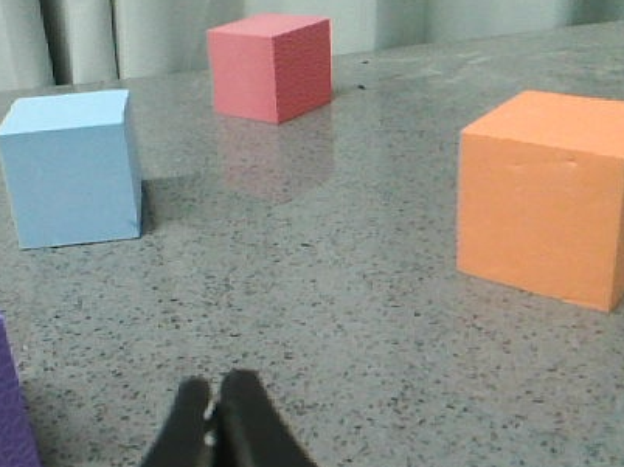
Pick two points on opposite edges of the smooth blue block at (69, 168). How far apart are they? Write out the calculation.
Real size ≈ 7.8 cm
Edge pixels: (61, 95), (77, 242)
Size in the image = sqrt((77 - 61)^2 + (242 - 95)^2) = 148 px
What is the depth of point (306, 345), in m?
0.28
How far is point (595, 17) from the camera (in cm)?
71.8
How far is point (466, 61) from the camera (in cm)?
61.5
